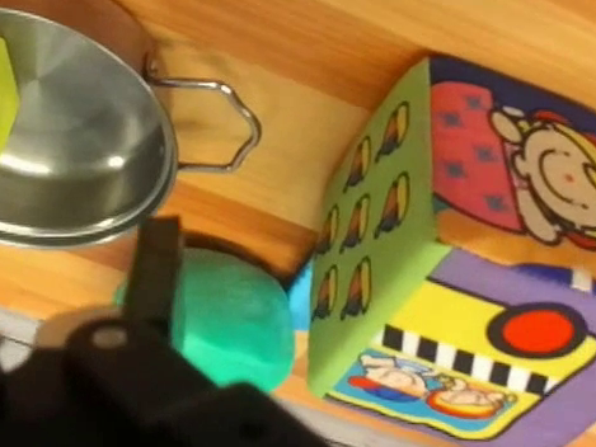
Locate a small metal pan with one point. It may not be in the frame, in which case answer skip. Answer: [83, 108]
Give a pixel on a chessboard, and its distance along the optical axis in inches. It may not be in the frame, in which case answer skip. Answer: skip
